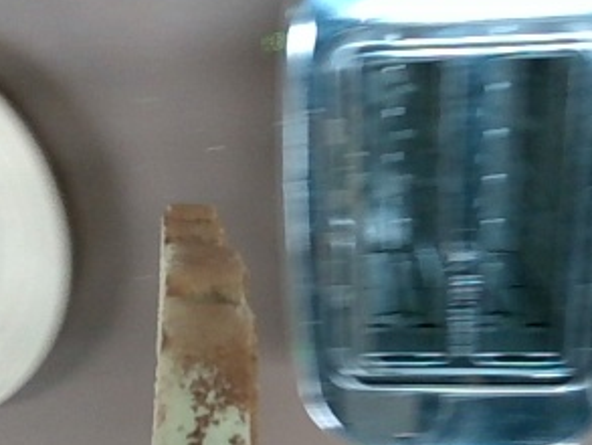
Query: Give the depth of the surface at x=374, y=219 relative to the camera. Give it in cm.
Result: approx. 35.9 centimetres
Query: in the picture how much farther away the surface at x=257, y=197 is than the surface at x=582, y=172
Give it in cm.
Result: approx. 18.6 centimetres
Query: Could you estimate how far the surface at x=572, y=243 is from the camera? Give it in cm.
Result: approx. 36.2 centimetres
Query: Checking: how far is the surface at x=336, y=342 from my camera right now? Give it in cm.
Result: approx. 37.1 centimetres
